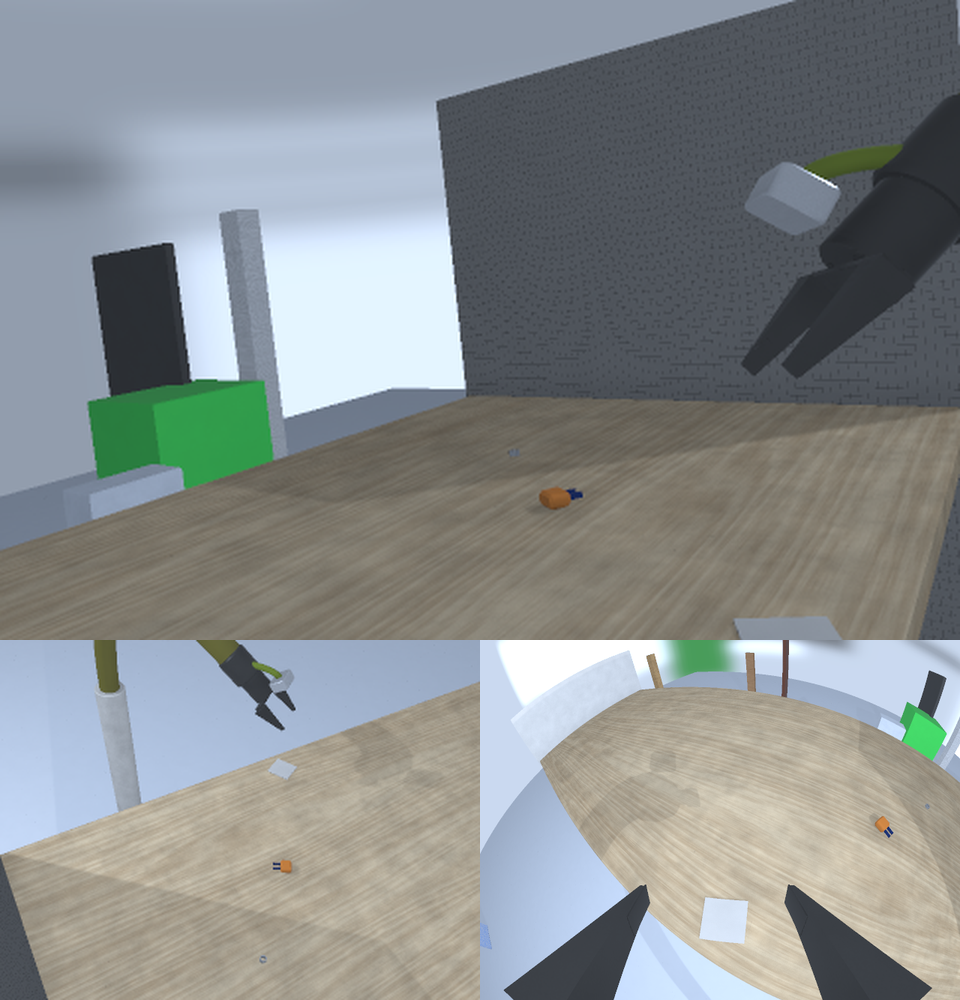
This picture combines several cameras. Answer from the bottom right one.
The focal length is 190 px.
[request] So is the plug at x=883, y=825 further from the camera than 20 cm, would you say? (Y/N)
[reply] Y
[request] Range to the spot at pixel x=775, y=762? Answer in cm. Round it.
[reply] around 38 cm
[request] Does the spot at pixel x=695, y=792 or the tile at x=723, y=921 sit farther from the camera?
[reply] the spot at pixel x=695, y=792
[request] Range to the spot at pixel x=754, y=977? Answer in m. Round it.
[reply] around 0.17 m
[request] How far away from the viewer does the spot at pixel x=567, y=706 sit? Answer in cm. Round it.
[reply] around 68 cm
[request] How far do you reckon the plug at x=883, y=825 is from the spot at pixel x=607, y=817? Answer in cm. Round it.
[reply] around 53 cm
